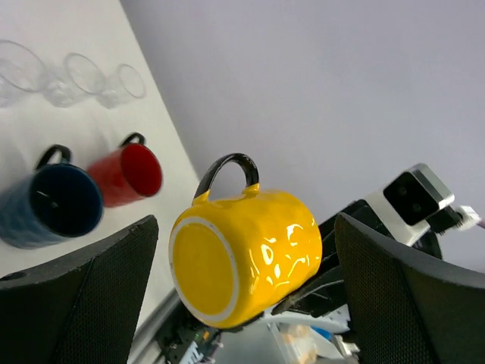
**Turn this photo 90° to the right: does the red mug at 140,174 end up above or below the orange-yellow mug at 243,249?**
Above.

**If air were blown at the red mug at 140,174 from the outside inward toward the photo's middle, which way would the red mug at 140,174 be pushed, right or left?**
Right.

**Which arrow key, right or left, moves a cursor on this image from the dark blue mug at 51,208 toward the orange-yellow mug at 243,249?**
Right.

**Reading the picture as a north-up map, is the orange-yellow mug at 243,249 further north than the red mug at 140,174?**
No.

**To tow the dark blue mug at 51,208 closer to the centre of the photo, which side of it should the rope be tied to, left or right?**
Right.

